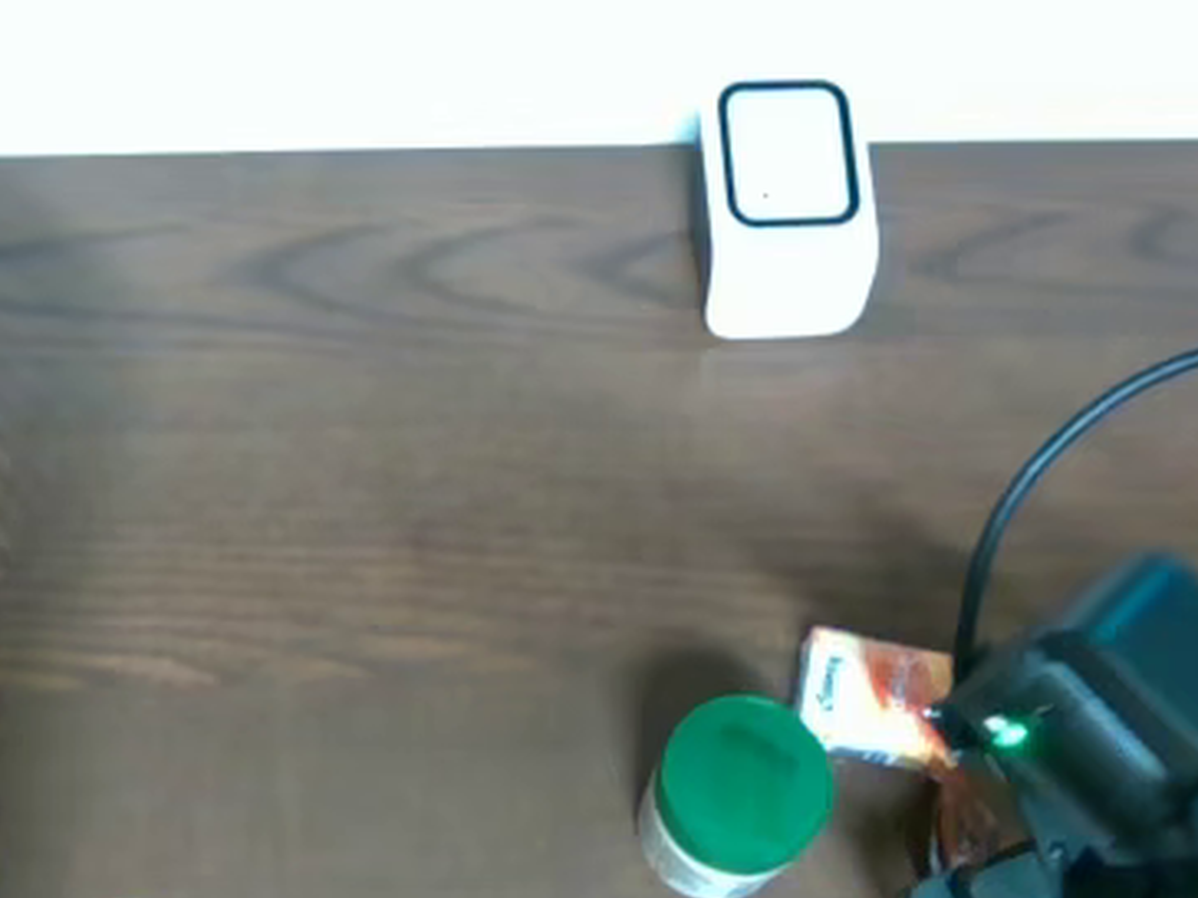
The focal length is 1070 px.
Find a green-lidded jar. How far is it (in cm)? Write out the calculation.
Position in the image: (738, 794)
Edges: (668, 736), (791, 860)
Size in the image = √((791 - 668)² + (860 - 736)²) = 175 px
Actual size ≈ 6.4 cm
Distance from the camera = focal length · actual size / size in the image = 1070 · 6.4 / 175 = 39.1 cm
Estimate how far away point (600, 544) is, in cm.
54.0
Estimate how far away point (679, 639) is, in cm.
52.0
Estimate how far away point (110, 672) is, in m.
0.502
